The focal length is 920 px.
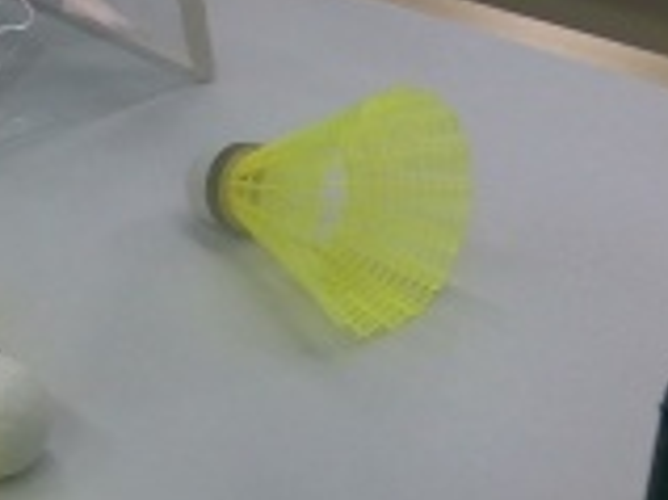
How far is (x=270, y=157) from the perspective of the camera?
0.262m

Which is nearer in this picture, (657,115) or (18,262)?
(18,262)

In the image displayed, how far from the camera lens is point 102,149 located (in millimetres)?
328

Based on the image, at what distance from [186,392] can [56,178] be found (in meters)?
0.119

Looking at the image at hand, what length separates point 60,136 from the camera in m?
0.334

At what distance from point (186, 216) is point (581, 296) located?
0.120m

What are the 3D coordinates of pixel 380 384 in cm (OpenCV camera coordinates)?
(1.1, 3.4, 23.6)

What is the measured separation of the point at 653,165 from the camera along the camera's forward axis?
0.363 metres

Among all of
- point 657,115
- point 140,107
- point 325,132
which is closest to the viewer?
point 325,132

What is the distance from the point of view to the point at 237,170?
0.273 meters

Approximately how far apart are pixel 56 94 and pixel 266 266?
14.3cm

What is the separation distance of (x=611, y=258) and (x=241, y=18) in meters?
0.234

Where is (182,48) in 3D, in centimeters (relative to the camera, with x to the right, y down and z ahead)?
(-6.6, -8.6, 39.6)

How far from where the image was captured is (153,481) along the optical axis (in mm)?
196

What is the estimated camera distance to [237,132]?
353 mm

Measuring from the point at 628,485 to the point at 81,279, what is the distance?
0.150 meters

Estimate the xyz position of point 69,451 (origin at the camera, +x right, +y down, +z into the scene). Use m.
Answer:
(-0.060, 0.046, 0.199)

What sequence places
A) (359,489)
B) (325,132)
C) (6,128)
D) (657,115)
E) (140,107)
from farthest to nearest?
(657,115) > (140,107) > (6,128) > (325,132) > (359,489)

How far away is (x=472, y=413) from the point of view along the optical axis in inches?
9.11

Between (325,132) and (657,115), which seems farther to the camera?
(657,115)

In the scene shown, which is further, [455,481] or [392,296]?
[392,296]

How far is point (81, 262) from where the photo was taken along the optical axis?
0.869 feet

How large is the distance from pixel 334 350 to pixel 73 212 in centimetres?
10.3
